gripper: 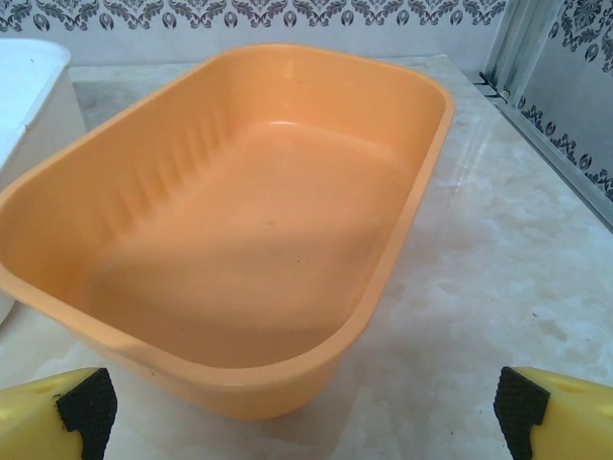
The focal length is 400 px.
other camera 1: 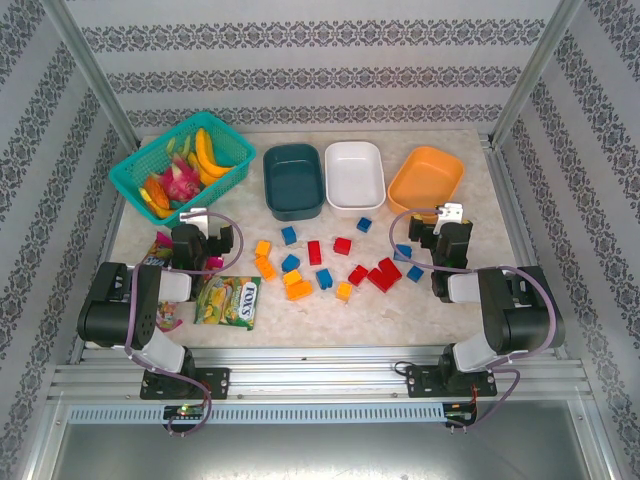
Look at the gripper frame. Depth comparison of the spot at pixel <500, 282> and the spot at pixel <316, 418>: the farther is the spot at pixel <500, 282>.
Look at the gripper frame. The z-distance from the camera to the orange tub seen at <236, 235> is 241 millimetres.
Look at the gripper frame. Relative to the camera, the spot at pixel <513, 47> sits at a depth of 443 millimetres.
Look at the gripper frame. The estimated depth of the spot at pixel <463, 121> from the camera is 355 millimetres.
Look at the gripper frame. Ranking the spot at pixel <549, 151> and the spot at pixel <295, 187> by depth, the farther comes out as the spot at pixel <549, 151>.
